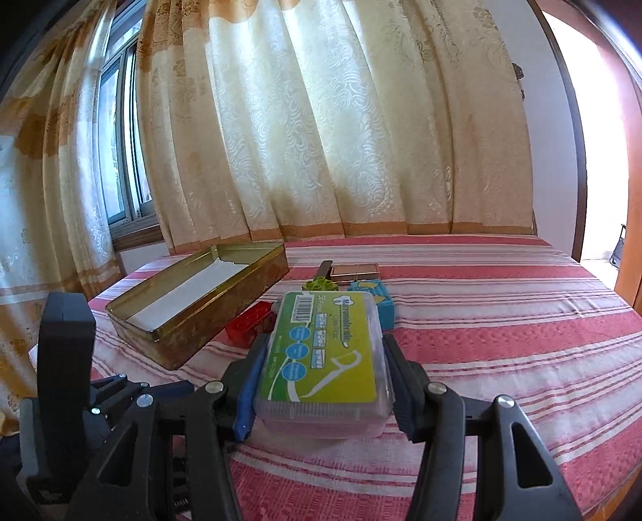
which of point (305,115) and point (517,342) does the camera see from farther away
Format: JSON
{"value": "point (305,115)"}

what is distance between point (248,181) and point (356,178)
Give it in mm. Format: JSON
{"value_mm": 258}

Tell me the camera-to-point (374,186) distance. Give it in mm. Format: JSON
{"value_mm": 514}

